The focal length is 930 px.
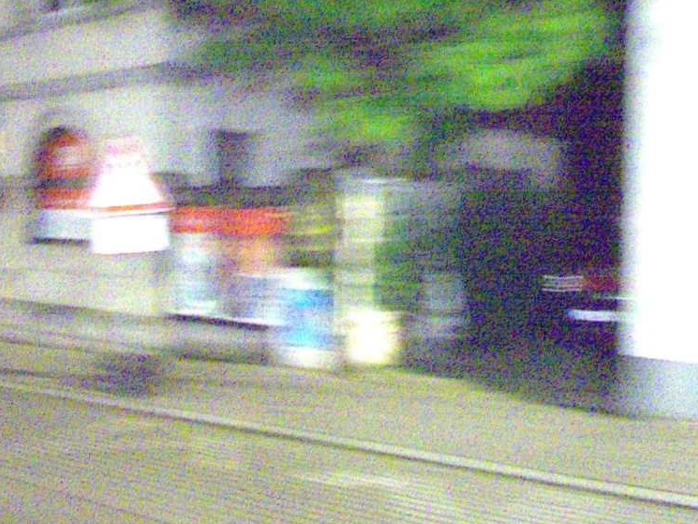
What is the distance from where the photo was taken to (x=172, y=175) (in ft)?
37.5

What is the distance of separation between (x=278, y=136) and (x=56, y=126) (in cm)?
312

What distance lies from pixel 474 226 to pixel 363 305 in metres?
2.10

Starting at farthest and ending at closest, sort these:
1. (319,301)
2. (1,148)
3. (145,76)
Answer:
(1,148), (145,76), (319,301)

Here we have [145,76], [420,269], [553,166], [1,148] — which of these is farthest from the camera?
[553,166]

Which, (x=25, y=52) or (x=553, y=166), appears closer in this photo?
(x=25, y=52)

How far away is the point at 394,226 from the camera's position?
10114 mm

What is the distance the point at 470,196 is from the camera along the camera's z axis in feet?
39.0

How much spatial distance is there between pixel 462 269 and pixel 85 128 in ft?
17.4

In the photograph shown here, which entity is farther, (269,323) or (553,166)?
(553,166)

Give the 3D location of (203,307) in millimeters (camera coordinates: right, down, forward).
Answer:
(-1786, 541, 11349)

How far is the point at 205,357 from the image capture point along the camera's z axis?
11056 mm

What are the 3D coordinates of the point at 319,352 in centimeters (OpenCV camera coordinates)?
(-32, 94, 998)

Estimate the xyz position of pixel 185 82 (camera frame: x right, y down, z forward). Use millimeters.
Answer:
(-2073, -2197, 11535)

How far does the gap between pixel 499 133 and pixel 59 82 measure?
6.95m

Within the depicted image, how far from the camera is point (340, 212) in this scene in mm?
9861

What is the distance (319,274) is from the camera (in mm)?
9837

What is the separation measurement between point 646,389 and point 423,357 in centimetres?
252

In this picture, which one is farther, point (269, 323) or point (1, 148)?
point (1, 148)

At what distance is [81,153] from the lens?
12.6 m

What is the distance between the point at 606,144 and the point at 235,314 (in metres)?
10.2

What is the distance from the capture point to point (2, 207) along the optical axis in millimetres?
13538

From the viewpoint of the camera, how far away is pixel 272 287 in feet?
35.3
